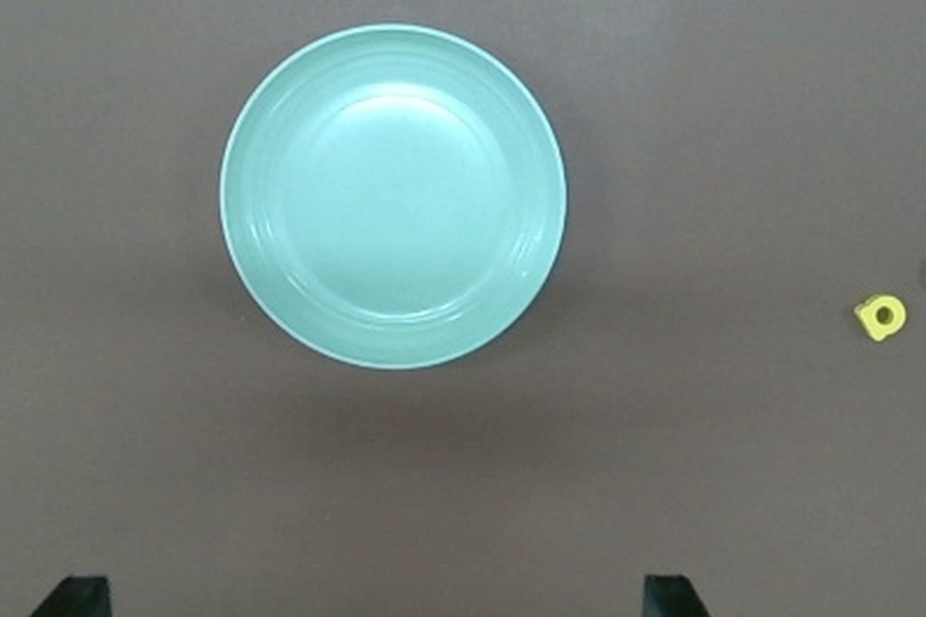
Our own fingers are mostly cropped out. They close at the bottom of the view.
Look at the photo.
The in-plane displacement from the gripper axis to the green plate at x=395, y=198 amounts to 1.5 cm to the left and 6.4 cm up.
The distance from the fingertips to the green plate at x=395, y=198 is 38.1 cm.
